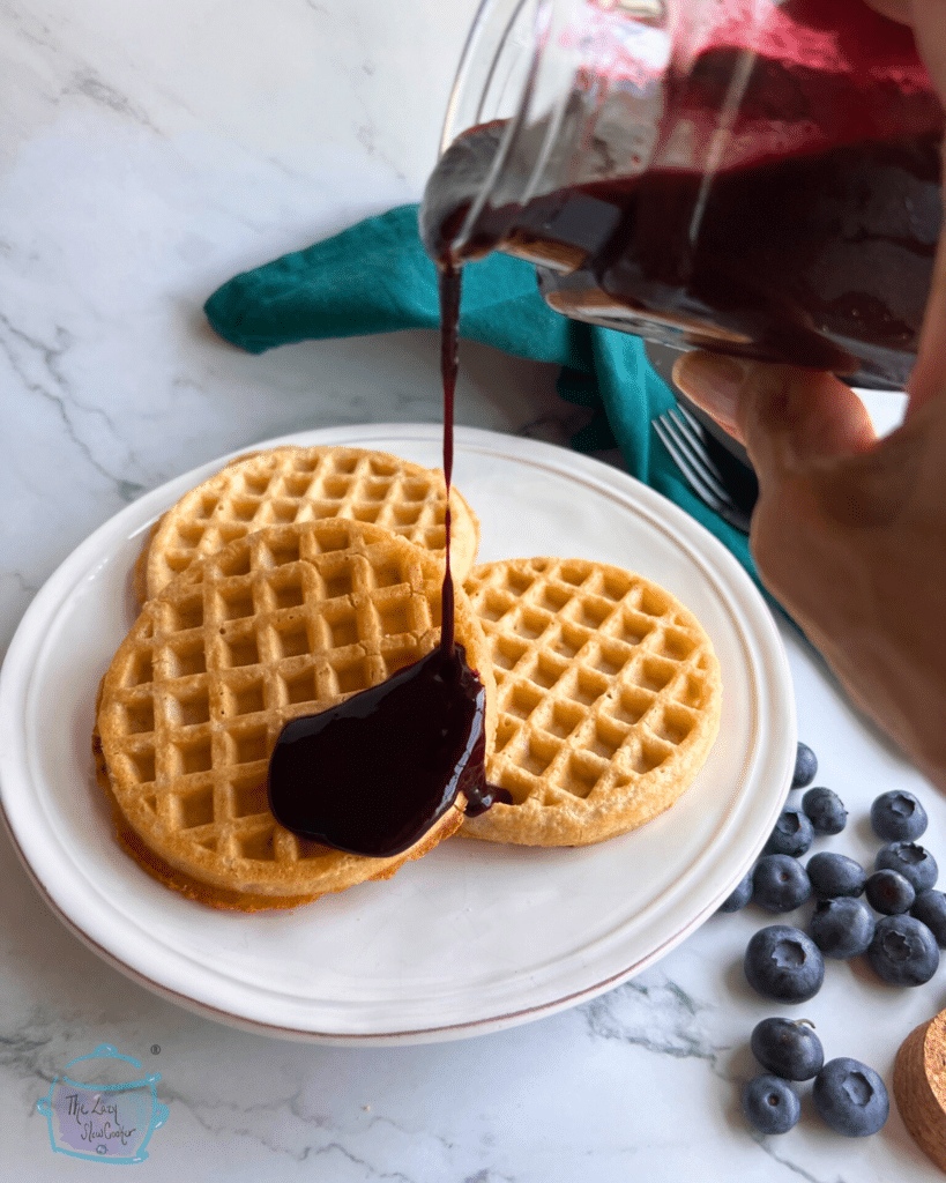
What is the distance between the teal cloth napkin at (489, 314) and the blueberry at (850, 1098), measured point to point? Tell me briefly.
It's about 24.3 centimeters.
Can the hand, opened 6 centimeters, get around the golden waffle at (247, 692)?
no
Hey, how wide's the blueberry at (850, 1098)? Tell me briefly.
roughly 1.8 centimeters
what is distance of the blueberry at (850, 1098) to the camera
Tell me briefly.
Roughly 29.3 centimeters from the viewpoint.
Tell me the distance from the viewpoint to the golden waffle at (247, 692). Tell me briefly.
Close to 33.2 centimeters.
